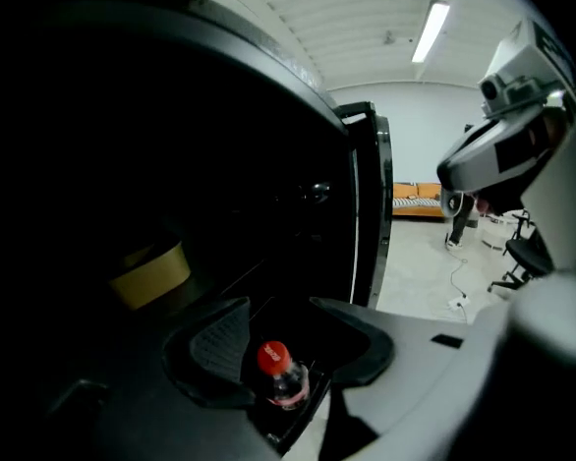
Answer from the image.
- Find the yellow round container and give the pixel. Answer "NOT_FOUND" if you can't see it.
- (151,272)
